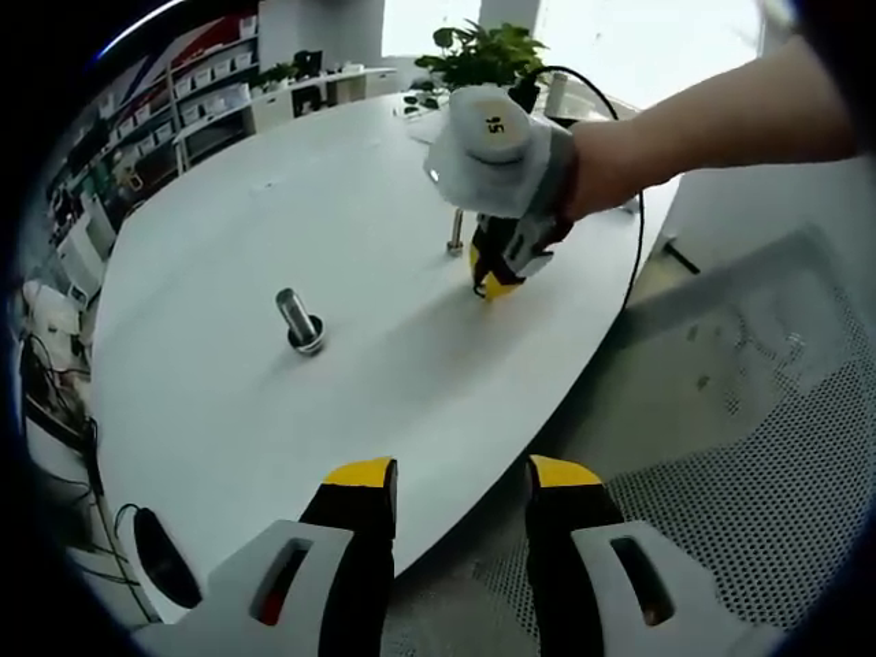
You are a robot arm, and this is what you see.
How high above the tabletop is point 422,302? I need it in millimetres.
0 mm
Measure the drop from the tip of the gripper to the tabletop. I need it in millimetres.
95 mm
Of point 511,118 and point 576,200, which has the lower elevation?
point 576,200
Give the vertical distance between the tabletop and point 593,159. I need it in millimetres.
176 mm
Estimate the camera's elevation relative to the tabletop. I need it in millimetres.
226 mm
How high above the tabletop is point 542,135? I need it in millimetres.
186 mm
